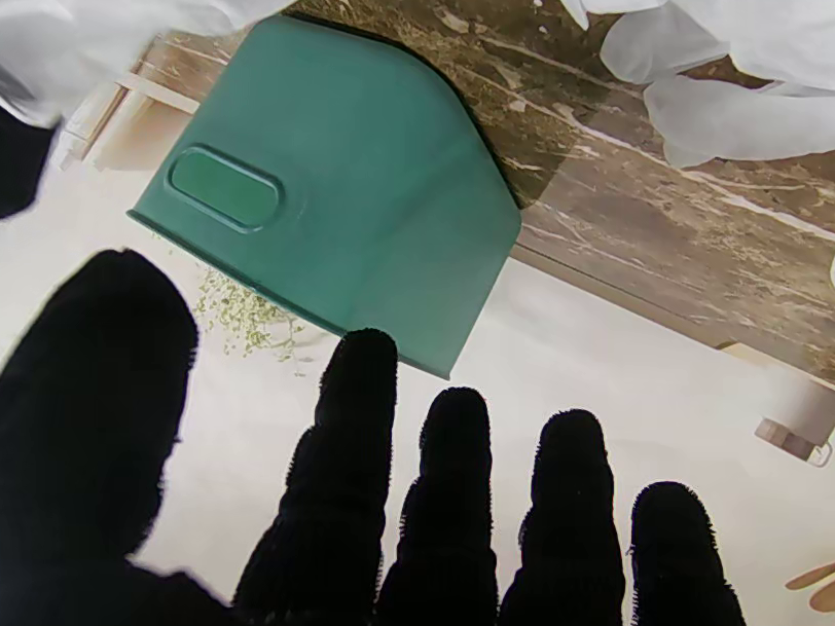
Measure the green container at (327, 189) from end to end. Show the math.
Physical size ≈ 23.6 cm
Edge pixels: (205, 98), (499, 269)
Apparent size = sqrt((499 - 205)^2 + (269 - 98)^2) = 340 px
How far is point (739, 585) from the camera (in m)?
0.499
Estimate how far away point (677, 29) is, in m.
0.175
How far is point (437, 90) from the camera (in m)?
0.292
